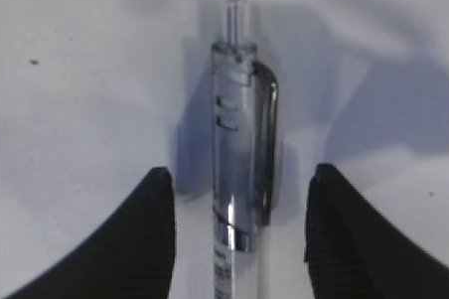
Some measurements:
Robot, is the pen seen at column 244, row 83 under 1 cm from your finger tips? Reply YES or NO. -> NO
